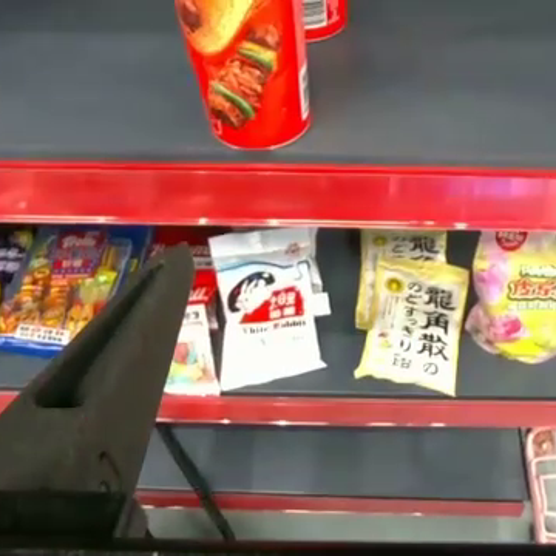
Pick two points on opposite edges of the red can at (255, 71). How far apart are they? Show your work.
Real span ≈ 6.0 cm
Opposite edges: (197, 75), (307, 69)
Span in pixels = √((307 − 197)² + (75 − 69)²) = 110 px
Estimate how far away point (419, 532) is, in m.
1.054
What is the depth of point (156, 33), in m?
0.400
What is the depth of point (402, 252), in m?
0.767
